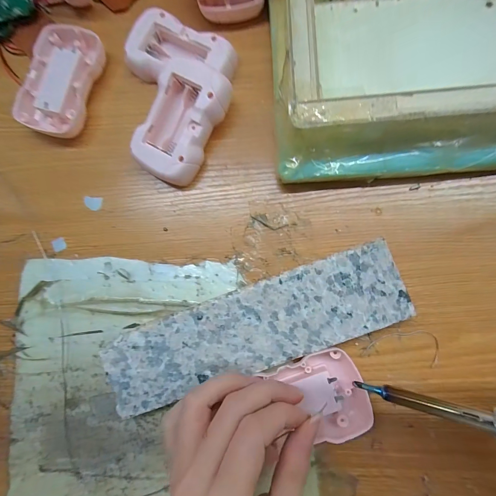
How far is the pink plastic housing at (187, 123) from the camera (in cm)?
21.1
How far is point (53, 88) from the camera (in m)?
0.23
